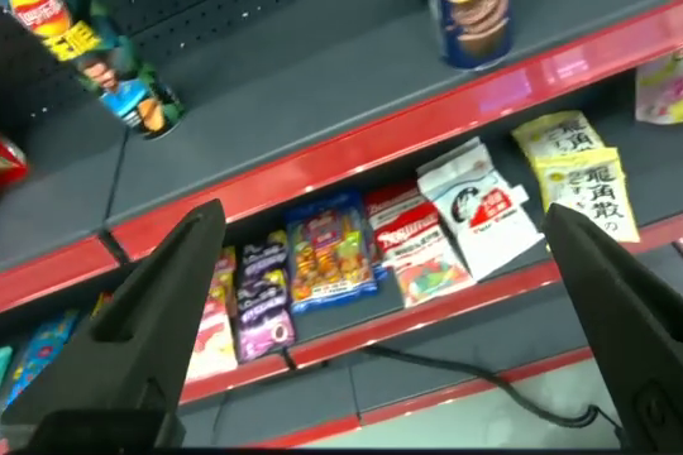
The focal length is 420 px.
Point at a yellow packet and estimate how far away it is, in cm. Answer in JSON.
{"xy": [560, 134], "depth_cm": 78.5}
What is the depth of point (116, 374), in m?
0.071
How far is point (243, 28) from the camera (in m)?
0.582
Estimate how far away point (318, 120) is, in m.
0.401
